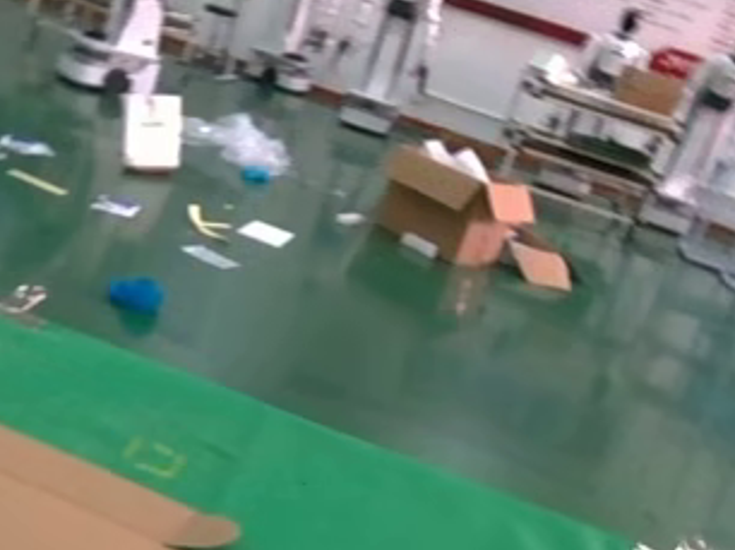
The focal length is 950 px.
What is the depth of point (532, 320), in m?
4.070
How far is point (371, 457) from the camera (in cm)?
76.5
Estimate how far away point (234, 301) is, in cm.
316.3
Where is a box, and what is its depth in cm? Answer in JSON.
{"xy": [438, 202], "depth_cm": 426.5}
